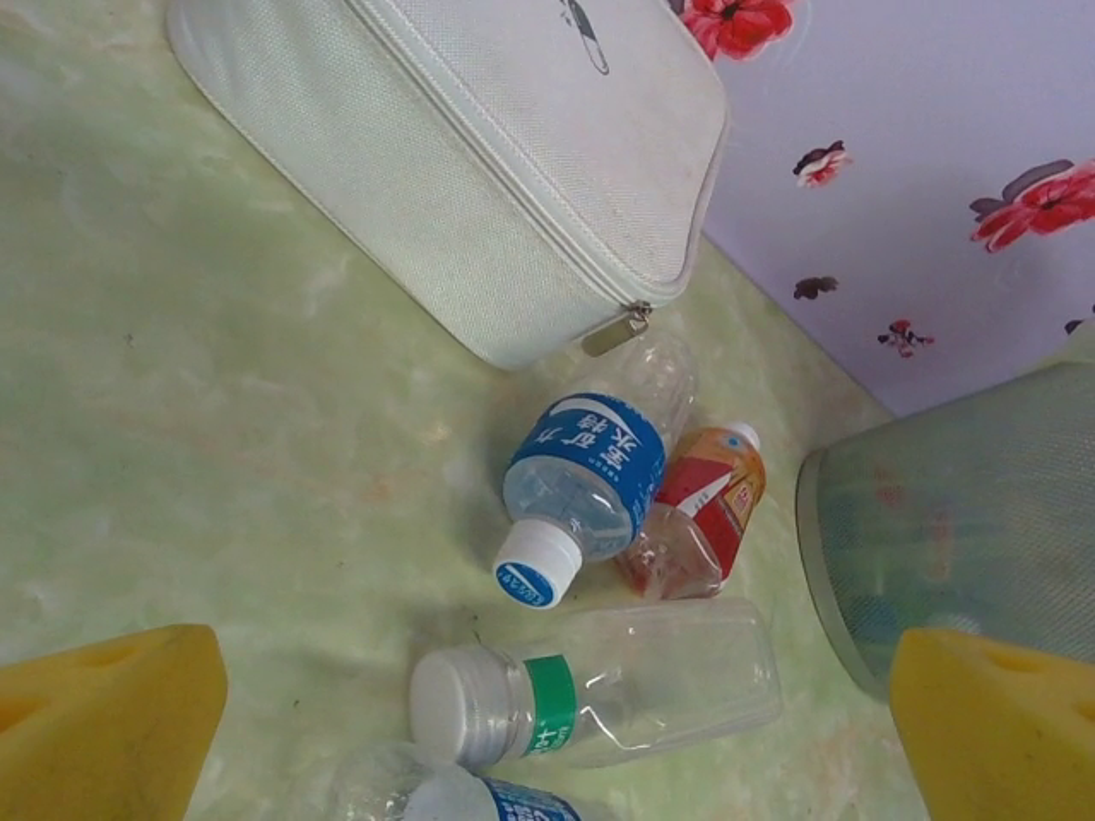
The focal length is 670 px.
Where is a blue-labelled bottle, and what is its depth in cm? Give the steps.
Position in the image: (584, 478)
Endpoints: (528, 436), (652, 495)
Span in pixels = sqrt((652 - 528)**2 + (495 - 436)**2) = 137 px
Physical span ~ 5.8 cm
Distance = focal length * physical span / span in pixels = 670 * 5.8 / 137 = 28.4 cm
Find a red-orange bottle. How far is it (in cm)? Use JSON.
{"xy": [681, 555], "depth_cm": 32.0}
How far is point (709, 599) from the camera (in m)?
0.303
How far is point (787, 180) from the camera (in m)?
0.561
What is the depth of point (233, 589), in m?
0.214
